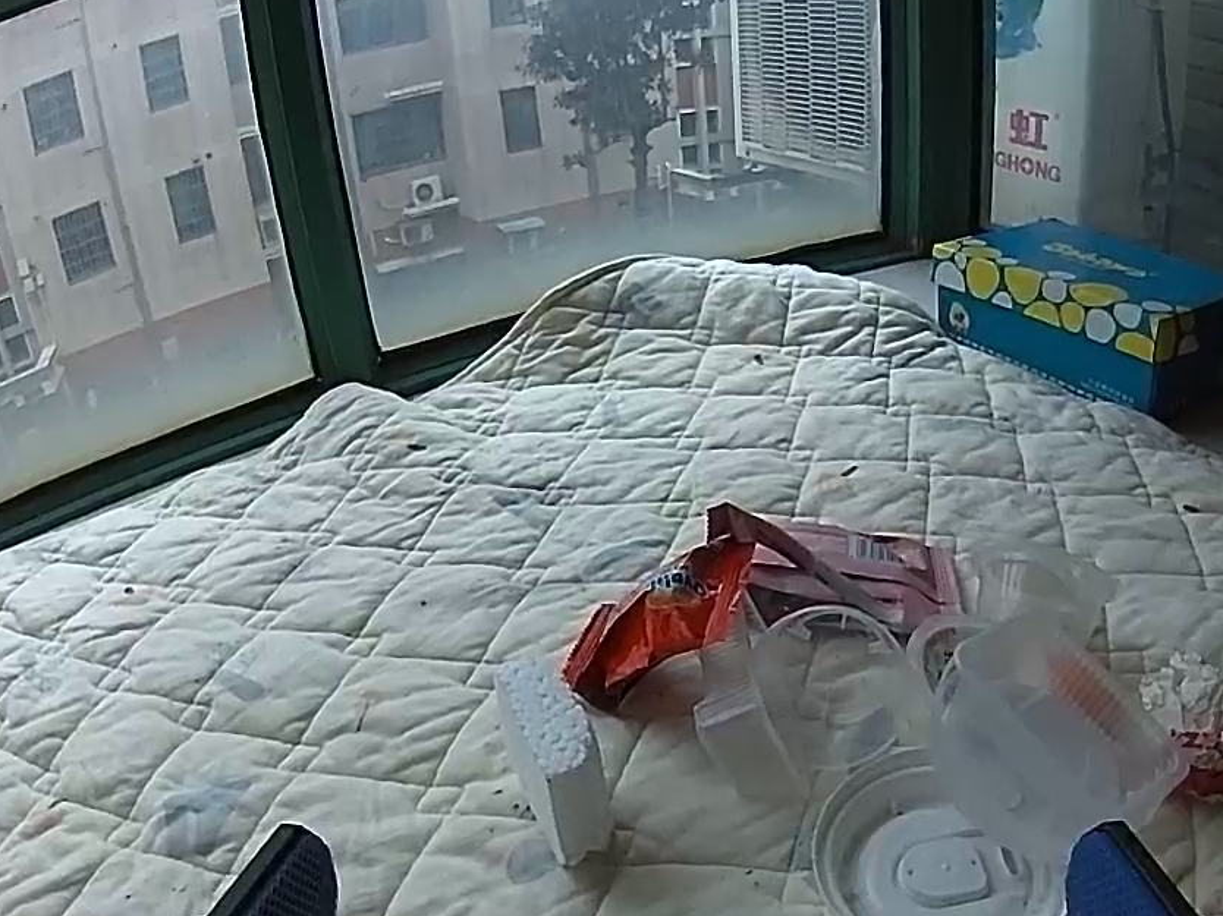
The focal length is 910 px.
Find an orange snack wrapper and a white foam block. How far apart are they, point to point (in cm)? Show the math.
Orange snack wrapper: pixel (657, 617), depth ≈ 34.8 cm
White foam block: pixel (555, 756), depth ≈ 29.2 cm
Difference in the image plane ≈ 5.4 cm
Depth difference = 34.8 − 29.2 = 5.6 cm
Straight-line distance = √(difference in the image plane² + depth difference²) = √(5.4² + 5.6²) = 7.8 cm
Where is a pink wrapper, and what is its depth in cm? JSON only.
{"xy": [865, 559], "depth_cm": 43.5}
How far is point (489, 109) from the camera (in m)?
0.669
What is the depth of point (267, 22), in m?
0.514
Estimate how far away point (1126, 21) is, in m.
0.875
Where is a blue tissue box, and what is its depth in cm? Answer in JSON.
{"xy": [1100, 309], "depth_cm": 55.9}
